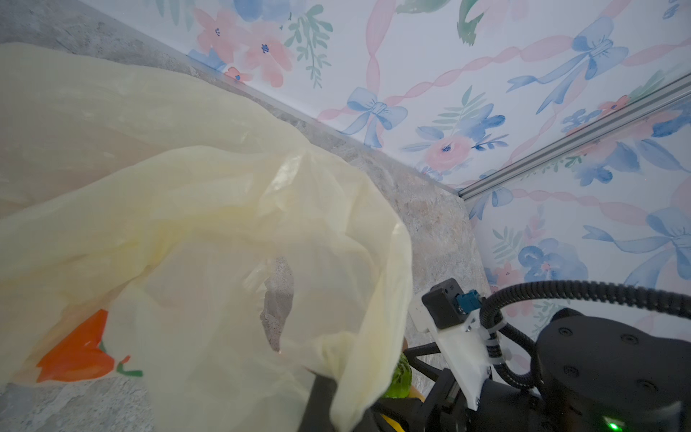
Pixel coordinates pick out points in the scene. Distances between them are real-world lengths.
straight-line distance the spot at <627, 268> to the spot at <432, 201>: 44.6 cm
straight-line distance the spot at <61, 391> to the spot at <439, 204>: 73.3 cm
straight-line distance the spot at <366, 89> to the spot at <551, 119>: 48.6 cm
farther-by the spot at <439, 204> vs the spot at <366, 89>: 23.0 cm
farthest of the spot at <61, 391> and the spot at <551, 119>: the spot at <551, 119>
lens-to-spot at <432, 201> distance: 67.6 cm
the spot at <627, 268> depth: 55.1 cm
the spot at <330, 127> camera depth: 51.8 cm
